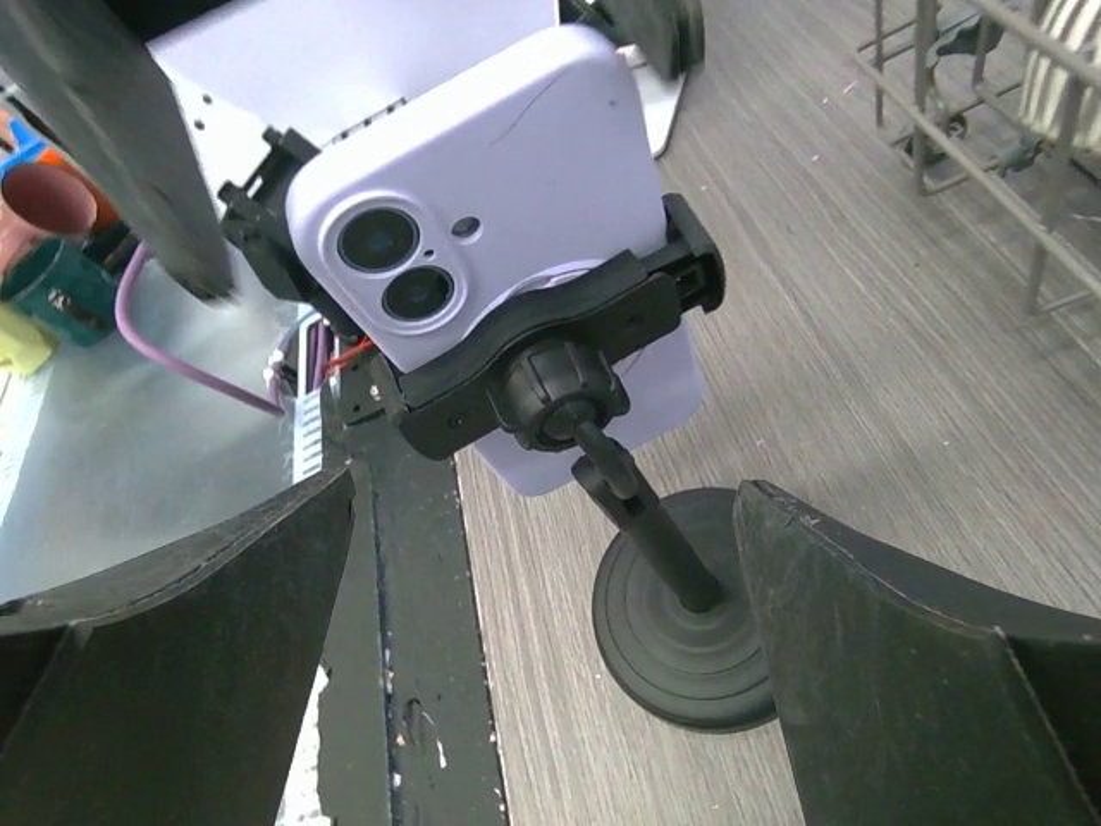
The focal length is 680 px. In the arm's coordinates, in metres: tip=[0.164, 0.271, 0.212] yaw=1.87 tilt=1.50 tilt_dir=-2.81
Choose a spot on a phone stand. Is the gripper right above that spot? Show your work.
Phone stand: pixel (534, 377)
Going straight down, the gripper lands at: (710, 684)
Gap right in the image ≈ 0.003 m
Gap up in the image ≈ 0.021 m
Image right, in the arm's axes = (cos(yaw), sin(yaw)) = (cos(1.87), sin(1.87)) = (-0.295, 0.956)
Image up, in the arm's axes = (-sin(yaw), cos(yaw)) = (-0.956, -0.295)
Move = gap right × image right + gap up × image up = 0.003 × (-0.295, 0.956) + 0.021 × (-0.956, -0.295) = (-0.021, -0.003) m
Goal = tip + move = (0.164, 0.271) + (-0.021, -0.003) = (0.143, 0.268) m
Distance to move = √((-0.021)² + (-0.003)²) = 0.021 m
Lined up (within 0.02 m)? 0.021 ≥ 0.02, so no
